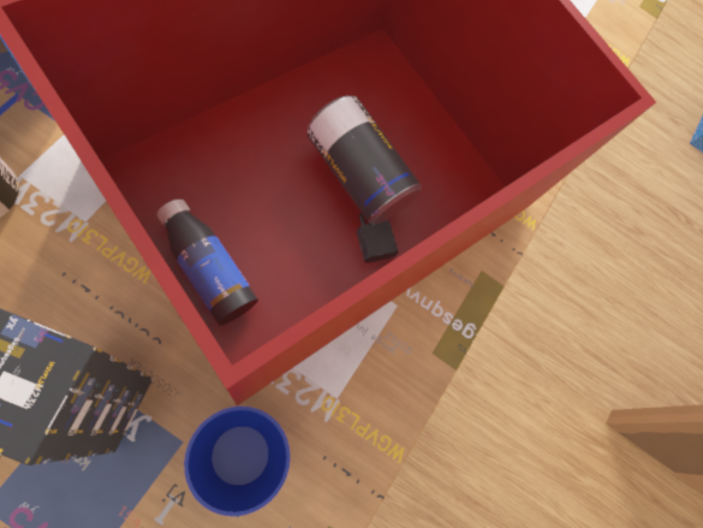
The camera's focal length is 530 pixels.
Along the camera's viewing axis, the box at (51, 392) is 31.0 centimetres out.
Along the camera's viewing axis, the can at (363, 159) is 52.3 centimetres out.
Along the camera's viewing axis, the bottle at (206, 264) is 50.3 centimetres out.
